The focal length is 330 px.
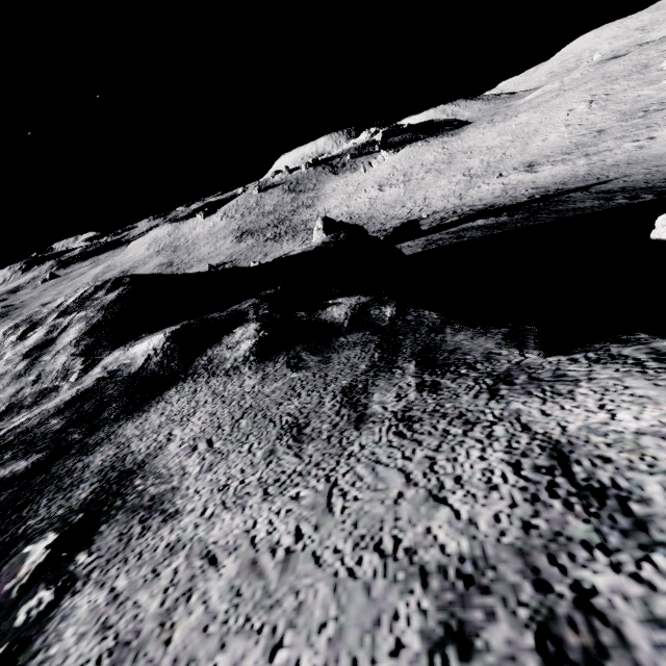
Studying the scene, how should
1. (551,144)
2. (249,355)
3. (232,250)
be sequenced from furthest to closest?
(232,250) → (551,144) → (249,355)

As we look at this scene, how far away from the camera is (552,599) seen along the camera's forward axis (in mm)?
815

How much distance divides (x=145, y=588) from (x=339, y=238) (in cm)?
767

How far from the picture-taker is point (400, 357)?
2.41 meters

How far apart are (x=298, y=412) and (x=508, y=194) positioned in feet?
98.8

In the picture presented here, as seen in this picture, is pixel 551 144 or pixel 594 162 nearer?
pixel 594 162

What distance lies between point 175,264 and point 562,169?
72.4m

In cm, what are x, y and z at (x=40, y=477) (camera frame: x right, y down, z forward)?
(-198, 97, 225)

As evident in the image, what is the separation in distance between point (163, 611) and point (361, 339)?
221 cm

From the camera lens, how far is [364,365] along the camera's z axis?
245 centimetres

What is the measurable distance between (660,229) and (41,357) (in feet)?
32.4

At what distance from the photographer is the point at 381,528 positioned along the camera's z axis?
114cm

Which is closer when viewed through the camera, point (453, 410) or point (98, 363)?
point (453, 410)

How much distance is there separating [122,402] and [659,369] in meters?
3.69

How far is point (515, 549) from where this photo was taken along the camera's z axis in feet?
3.10

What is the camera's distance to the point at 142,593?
1229 millimetres

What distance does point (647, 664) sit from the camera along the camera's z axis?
67 cm

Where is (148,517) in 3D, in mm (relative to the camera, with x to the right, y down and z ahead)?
(-895, 895, 1613)

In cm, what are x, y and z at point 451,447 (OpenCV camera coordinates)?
(49, 48, 139)

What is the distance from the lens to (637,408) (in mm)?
1261

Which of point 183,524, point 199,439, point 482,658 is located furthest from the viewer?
point 199,439

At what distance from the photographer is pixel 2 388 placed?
4.43 meters

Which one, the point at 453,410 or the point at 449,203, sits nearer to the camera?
the point at 453,410
